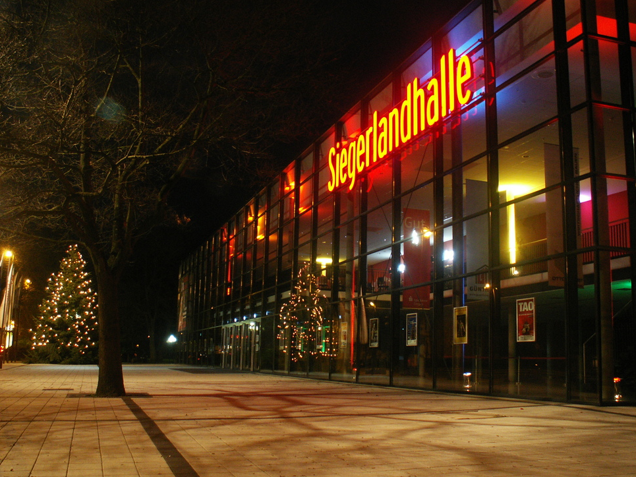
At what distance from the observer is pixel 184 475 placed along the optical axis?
5599mm

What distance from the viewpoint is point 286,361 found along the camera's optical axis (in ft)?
90.3

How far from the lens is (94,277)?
55.1 metres

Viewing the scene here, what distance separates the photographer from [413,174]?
788 inches

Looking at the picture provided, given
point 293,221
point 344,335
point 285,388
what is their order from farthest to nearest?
point 293,221 → point 344,335 → point 285,388

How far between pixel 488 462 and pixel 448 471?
2.06 feet

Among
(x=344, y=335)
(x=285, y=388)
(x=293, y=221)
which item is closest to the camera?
(x=285, y=388)

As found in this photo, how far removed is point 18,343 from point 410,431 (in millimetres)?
53037

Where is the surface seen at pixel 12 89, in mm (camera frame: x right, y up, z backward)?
(-6484, 3158, -12831)

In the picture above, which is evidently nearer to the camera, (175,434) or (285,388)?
(175,434)

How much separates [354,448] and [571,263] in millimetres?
7215

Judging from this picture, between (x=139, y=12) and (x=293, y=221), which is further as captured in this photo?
(x=293, y=221)

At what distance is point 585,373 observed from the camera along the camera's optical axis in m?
17.7

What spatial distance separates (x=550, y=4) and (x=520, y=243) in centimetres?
1288

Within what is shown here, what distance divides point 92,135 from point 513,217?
618 inches

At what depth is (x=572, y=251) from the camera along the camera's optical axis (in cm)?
1211

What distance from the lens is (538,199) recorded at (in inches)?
911

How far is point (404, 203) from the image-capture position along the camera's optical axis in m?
19.0

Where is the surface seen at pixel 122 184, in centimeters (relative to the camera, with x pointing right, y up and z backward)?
(-475, 131, -1468)

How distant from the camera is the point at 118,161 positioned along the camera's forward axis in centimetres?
1308

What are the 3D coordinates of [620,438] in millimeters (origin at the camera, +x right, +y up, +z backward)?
(3855, -2549, -7678)

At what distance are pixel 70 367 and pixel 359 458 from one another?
3169 cm

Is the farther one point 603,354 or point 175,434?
point 603,354
